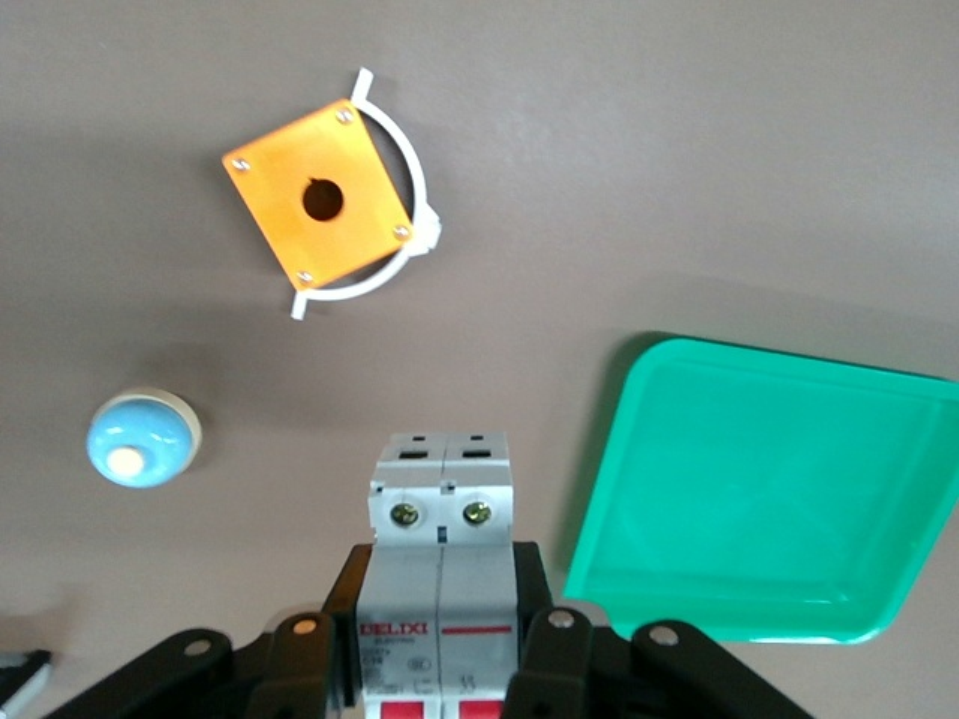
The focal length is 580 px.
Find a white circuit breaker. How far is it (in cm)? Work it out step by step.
Location: (438, 629)
Edge pixels: (366, 575), (514, 575)
Size in pixels = 514 - 366 = 148 px
True size: about 3.5 cm
Distance = focal length * true size / size in pixels = 580 * 3.5 / 148 = 13.7 cm
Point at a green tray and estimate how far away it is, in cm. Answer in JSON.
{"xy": [770, 505], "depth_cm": 49.6}
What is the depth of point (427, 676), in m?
0.127
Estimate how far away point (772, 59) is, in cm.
37.0
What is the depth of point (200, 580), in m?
0.436
